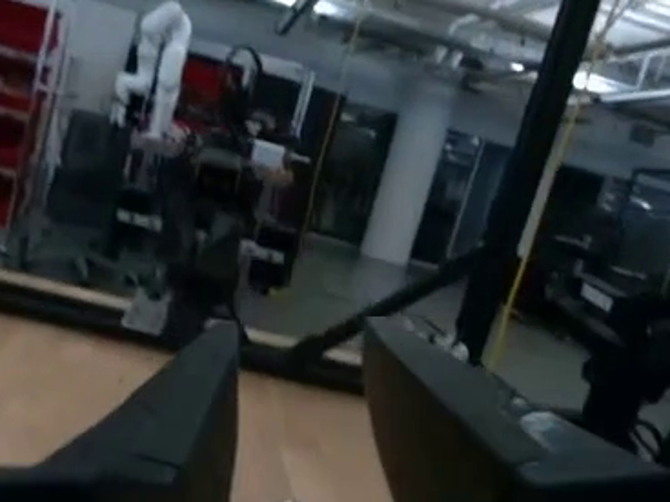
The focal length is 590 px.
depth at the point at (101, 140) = 352.3 centimeters
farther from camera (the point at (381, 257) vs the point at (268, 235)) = The point at (381, 257)
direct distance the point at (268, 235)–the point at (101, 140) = 329.6 centimeters
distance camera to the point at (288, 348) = 77.2 centimeters
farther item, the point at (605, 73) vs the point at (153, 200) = The point at (605, 73)
